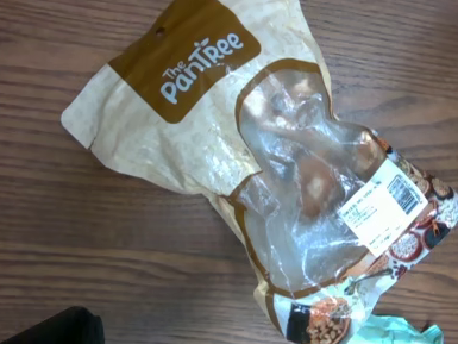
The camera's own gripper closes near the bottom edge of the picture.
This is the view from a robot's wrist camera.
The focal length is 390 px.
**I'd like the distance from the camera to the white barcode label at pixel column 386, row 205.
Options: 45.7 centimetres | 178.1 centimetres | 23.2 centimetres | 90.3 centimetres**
23.2 centimetres

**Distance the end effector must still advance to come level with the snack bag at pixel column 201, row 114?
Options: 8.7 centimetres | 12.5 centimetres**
12.5 centimetres

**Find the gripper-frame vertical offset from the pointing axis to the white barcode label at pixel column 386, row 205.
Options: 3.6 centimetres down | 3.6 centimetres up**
3.6 centimetres down

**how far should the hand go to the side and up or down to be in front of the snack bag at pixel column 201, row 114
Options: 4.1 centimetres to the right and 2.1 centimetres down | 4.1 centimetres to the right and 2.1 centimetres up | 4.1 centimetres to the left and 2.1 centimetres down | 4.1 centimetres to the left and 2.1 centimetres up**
4.1 centimetres to the left and 2.1 centimetres up

